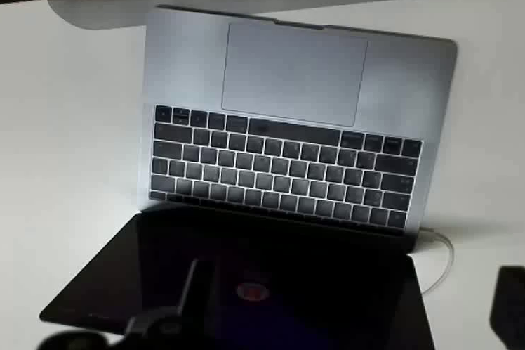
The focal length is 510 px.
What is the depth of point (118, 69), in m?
0.54
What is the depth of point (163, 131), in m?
0.54
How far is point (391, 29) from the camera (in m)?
0.50
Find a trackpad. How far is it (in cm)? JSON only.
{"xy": [293, 65], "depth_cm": 50.7}
